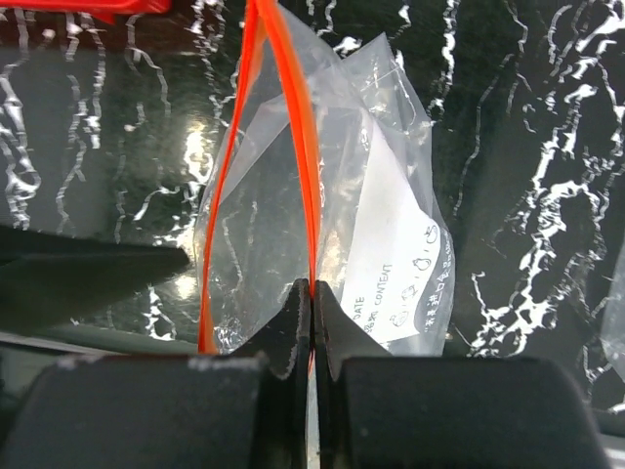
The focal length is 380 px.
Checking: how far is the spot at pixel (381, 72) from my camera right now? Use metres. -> approx. 0.296 m
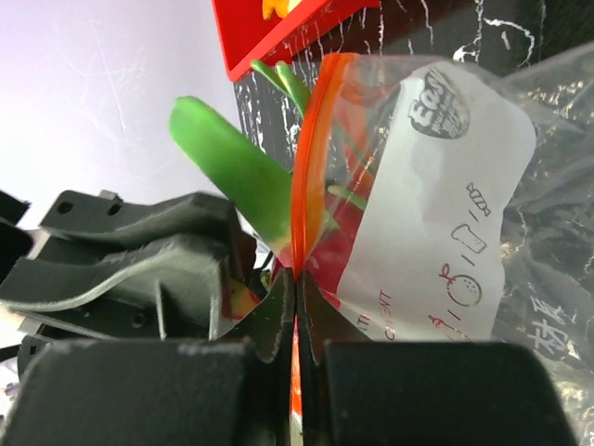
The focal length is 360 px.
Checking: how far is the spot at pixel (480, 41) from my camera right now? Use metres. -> approx. 0.235 m
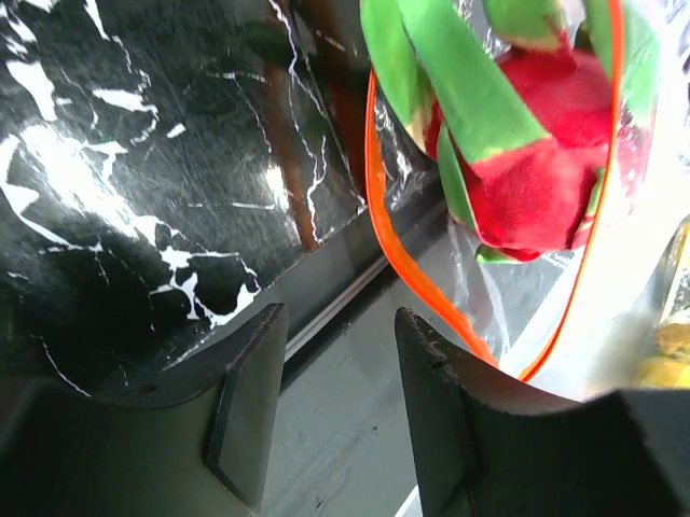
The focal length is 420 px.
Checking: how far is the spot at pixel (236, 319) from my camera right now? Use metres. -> approx. 0.155 m
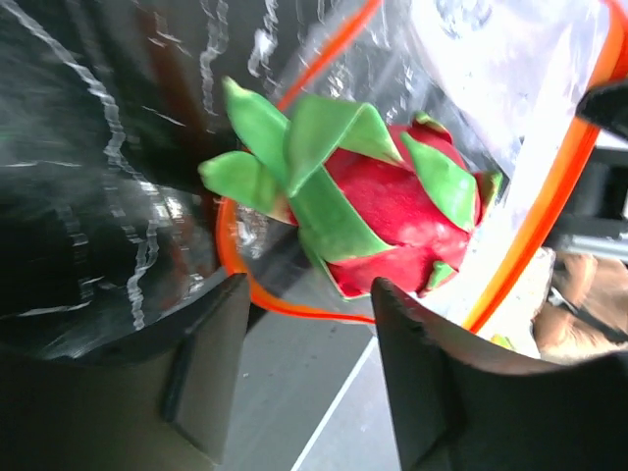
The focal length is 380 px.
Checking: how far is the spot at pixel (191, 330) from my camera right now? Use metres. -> approx. 0.089 m
